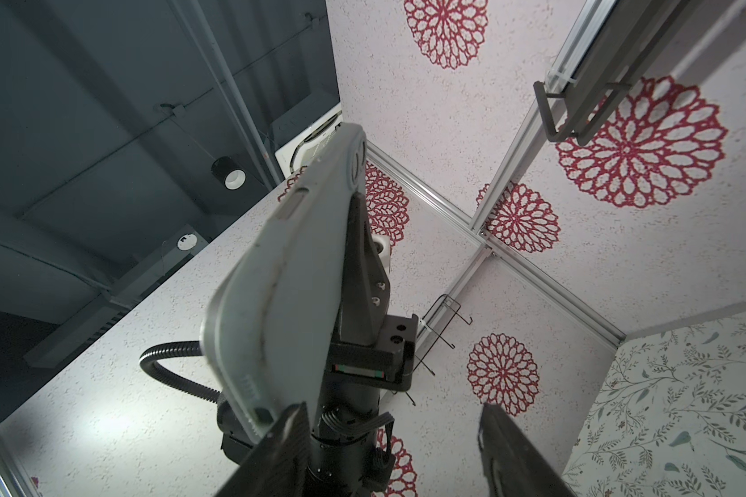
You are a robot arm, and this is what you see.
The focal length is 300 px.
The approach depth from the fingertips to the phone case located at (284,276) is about 0.01 m.
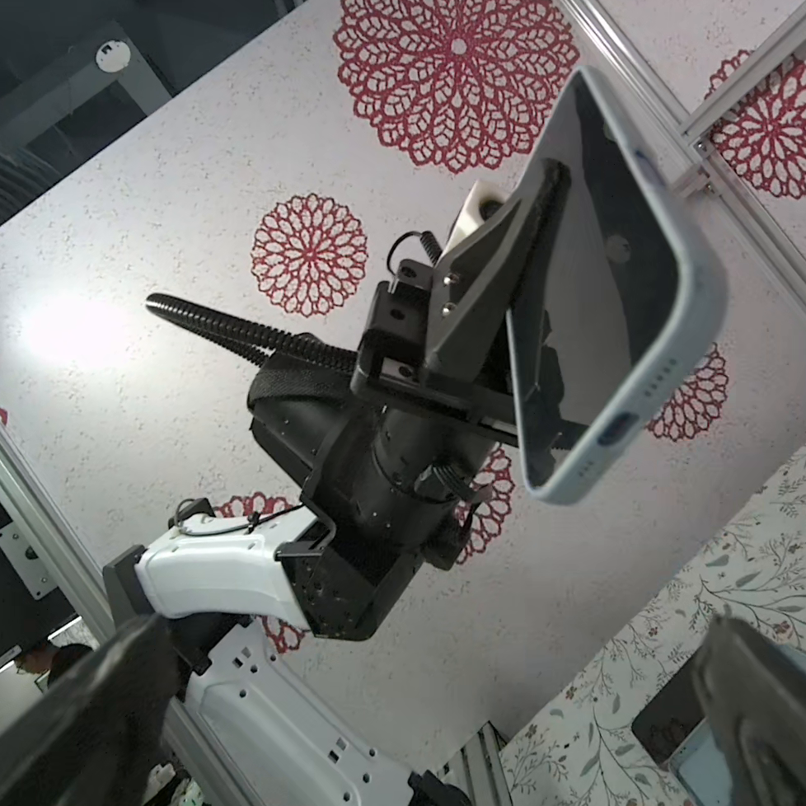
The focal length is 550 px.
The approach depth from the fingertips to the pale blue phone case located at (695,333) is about 0.03 m.
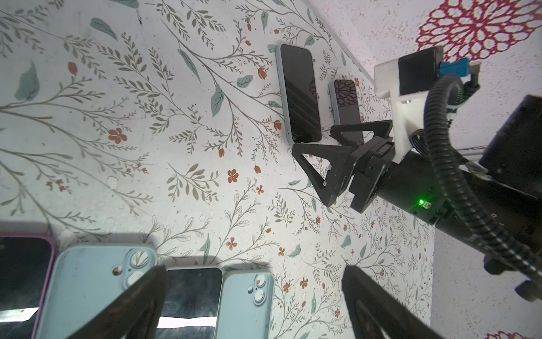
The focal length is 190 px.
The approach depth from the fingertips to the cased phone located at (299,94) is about 0.26 m.
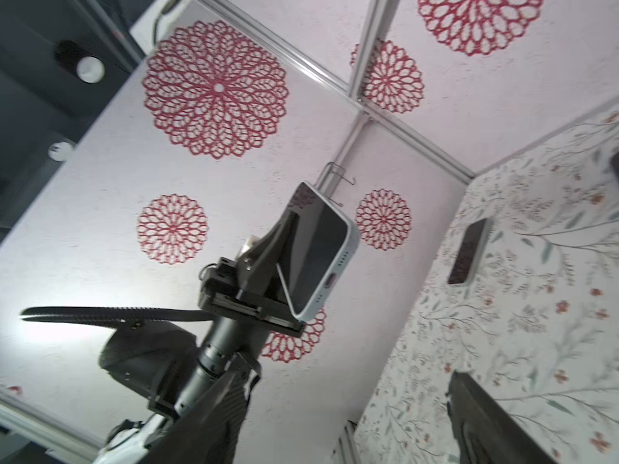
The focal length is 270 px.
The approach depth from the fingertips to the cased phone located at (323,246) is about 0.11 m.
